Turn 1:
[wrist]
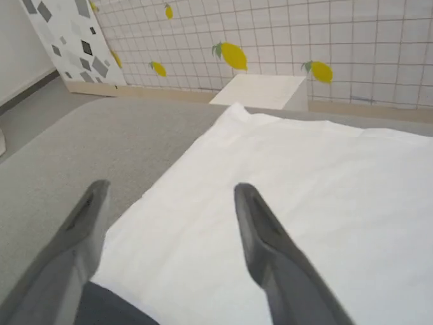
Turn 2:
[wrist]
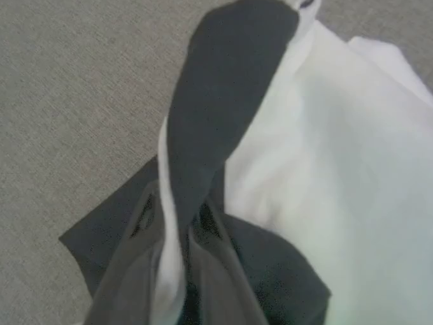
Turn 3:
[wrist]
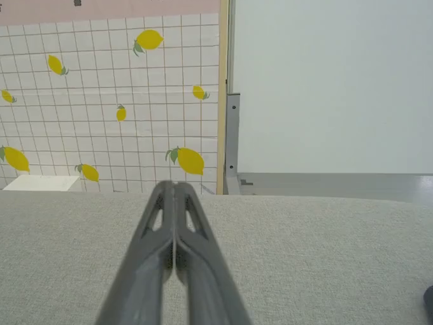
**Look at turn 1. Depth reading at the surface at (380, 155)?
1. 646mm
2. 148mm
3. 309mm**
3.

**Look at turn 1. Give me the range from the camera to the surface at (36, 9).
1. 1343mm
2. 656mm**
1.

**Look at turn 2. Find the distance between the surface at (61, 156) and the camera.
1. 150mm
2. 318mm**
1.

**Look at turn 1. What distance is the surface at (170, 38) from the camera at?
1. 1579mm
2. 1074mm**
2.

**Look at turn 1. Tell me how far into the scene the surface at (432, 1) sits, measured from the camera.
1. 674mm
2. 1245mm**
1.

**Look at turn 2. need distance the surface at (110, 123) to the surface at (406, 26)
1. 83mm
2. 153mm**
2.

